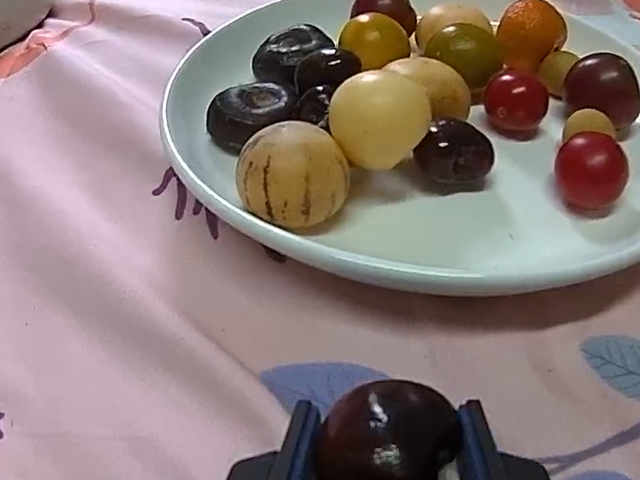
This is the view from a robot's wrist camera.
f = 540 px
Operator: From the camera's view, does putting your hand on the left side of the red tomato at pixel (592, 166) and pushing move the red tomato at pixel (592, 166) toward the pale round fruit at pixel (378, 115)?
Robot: No.
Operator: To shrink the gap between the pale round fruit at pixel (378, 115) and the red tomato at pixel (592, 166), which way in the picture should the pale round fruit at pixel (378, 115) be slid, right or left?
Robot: Right.
